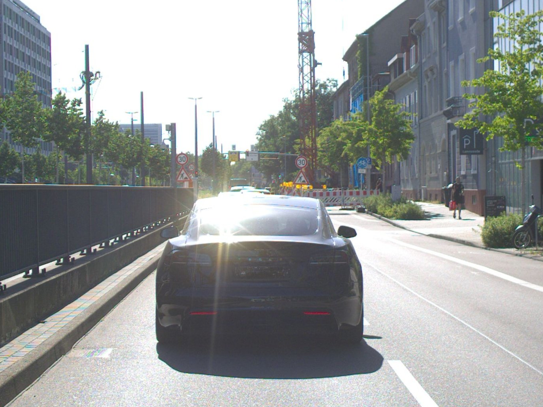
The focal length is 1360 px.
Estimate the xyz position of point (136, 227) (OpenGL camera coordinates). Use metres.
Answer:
(-2.49, -0.44, -25.06)

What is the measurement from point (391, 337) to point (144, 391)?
4.30 meters

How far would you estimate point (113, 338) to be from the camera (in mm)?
13802

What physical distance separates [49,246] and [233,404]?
226 inches

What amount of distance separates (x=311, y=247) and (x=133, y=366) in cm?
187

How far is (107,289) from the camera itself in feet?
59.9

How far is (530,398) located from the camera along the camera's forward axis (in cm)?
1004

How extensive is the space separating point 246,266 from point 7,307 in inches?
80.9

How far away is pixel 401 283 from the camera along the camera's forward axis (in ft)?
72.6

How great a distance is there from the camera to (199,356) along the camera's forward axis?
12.4 meters

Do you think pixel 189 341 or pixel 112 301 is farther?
pixel 112 301

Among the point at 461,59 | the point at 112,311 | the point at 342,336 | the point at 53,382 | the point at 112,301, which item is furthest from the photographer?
the point at 461,59

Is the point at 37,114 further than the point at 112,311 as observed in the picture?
Yes

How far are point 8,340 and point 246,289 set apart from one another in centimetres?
207

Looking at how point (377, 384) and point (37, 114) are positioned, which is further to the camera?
point (37, 114)

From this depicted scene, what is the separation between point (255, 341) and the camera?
1198 cm

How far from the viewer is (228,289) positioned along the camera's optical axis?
1174 cm

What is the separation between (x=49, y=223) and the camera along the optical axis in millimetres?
14982

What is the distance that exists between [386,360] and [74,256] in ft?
19.0

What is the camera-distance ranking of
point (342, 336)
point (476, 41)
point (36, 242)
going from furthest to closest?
point (476, 41), point (36, 242), point (342, 336)

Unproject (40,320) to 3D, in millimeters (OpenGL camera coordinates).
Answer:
(-2231, -1121, -13142)

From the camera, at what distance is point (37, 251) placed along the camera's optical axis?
1421 cm

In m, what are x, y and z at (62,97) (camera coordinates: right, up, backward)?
(-10.20, 5.13, -66.62)
